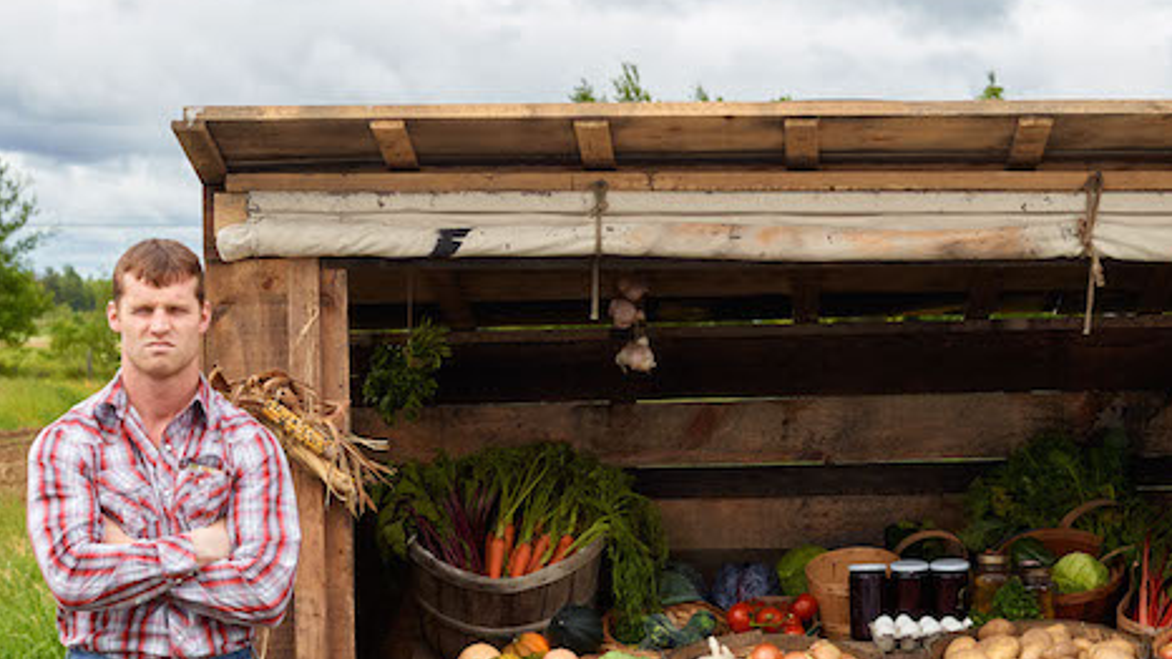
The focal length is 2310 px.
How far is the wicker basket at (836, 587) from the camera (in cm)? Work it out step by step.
Endpoints: (849, 546), (849, 637)
Actual size: about 29.9 cm
Size in pixels = 637 - 546 = 91 px
Distance from the camera = focal length * actual size / size in pixels = 2310 * 29.9 / 91 = 759.0 cm
